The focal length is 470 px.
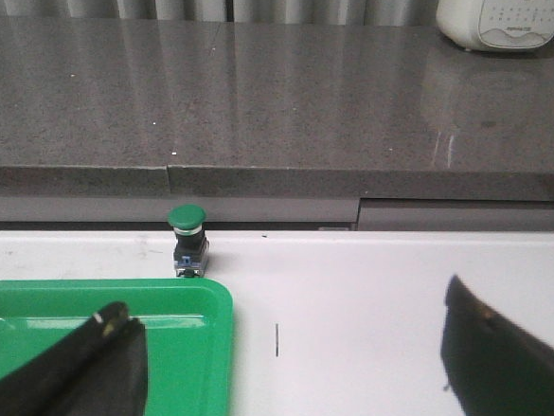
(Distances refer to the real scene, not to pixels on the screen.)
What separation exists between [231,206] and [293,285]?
0.426 ft

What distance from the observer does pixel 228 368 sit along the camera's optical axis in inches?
15.36

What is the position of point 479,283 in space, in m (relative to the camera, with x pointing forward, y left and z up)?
(0.510, -0.221, -0.082)

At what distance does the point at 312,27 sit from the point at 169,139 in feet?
1.90

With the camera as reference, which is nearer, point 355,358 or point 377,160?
point 355,358

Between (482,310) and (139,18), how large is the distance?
45.42 inches

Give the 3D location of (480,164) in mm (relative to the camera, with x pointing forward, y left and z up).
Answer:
(541, -236, 50)

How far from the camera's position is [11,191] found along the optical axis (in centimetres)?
54.0

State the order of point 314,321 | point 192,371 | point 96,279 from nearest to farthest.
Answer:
point 192,371 < point 314,321 < point 96,279

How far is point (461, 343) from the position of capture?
0.10m

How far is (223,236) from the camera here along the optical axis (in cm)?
57.3

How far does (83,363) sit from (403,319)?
421 mm

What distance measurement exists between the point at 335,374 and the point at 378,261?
16.3cm

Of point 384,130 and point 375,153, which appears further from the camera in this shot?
point 384,130

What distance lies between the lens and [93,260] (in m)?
0.53

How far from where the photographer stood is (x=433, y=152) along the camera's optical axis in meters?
0.56

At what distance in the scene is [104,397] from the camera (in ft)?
0.32

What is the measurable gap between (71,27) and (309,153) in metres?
0.69

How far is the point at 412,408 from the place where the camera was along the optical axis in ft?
1.28

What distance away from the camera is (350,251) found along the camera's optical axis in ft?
1.81

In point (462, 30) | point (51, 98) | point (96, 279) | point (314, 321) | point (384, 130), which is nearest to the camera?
point (314, 321)

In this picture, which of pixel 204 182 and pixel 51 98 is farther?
pixel 51 98

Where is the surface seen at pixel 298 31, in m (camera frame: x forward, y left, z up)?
(0.988, -0.046, 0.373)
